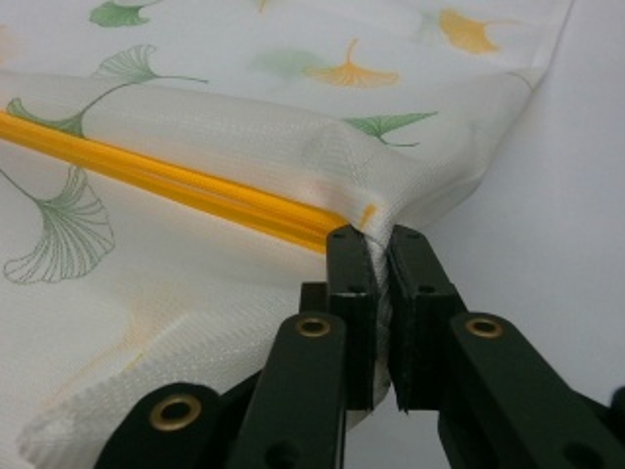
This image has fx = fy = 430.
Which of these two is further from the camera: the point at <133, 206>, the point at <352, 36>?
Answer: point at <352, 36>
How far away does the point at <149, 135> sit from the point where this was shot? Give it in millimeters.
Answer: 178
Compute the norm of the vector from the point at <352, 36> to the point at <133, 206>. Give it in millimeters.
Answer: 178
